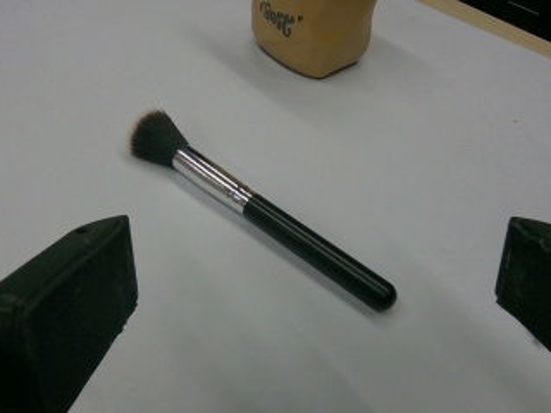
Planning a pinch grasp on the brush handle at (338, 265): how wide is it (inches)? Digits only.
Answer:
0.4
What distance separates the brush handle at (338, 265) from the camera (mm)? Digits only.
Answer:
151
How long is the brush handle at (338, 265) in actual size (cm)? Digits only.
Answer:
7.2
